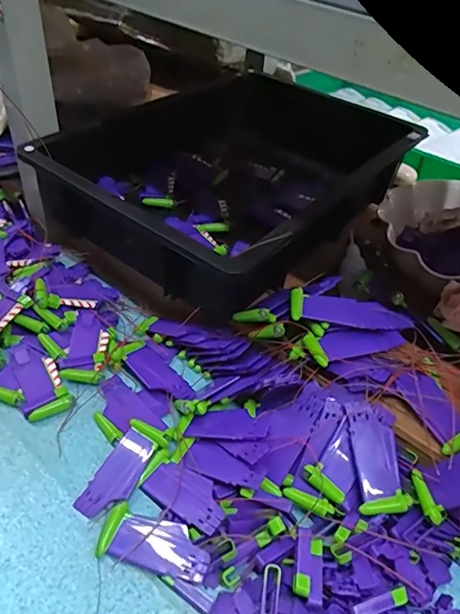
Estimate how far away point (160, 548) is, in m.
0.37
